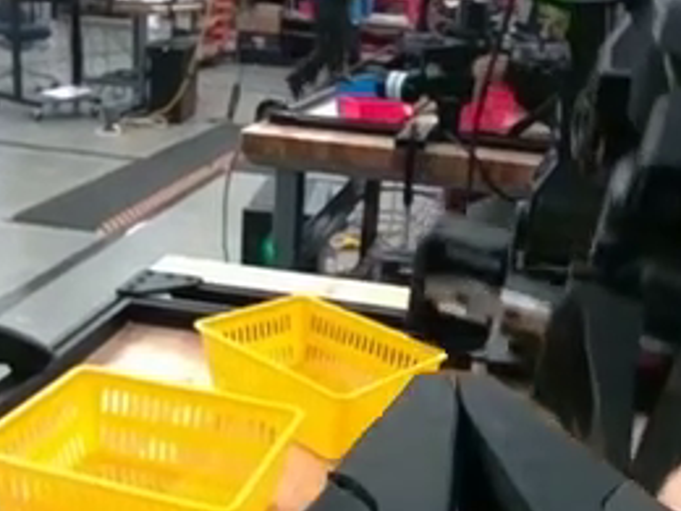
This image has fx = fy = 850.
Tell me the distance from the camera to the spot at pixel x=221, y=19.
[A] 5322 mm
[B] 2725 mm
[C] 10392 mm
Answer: A
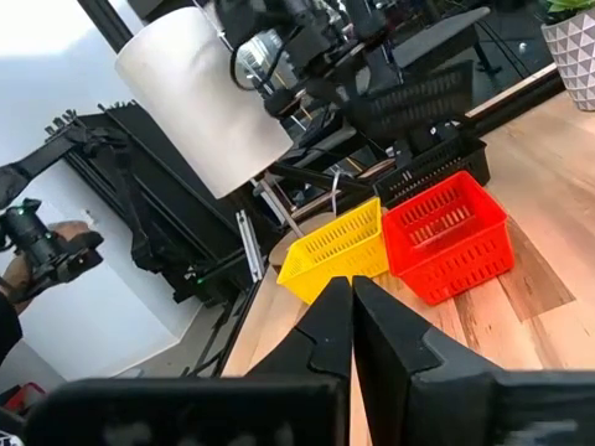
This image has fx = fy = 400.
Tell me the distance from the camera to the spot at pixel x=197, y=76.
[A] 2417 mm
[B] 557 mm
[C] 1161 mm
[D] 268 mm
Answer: B
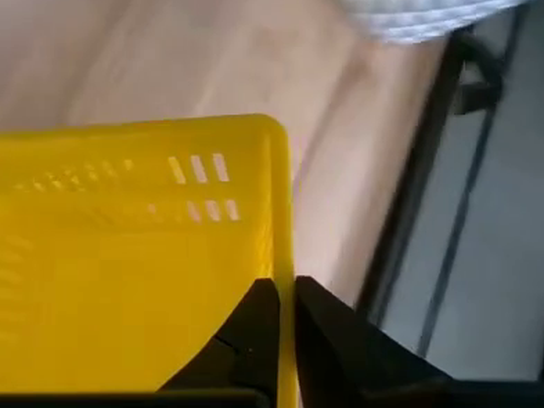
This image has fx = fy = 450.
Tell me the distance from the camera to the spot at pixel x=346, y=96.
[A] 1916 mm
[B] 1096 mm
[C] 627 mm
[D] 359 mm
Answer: D
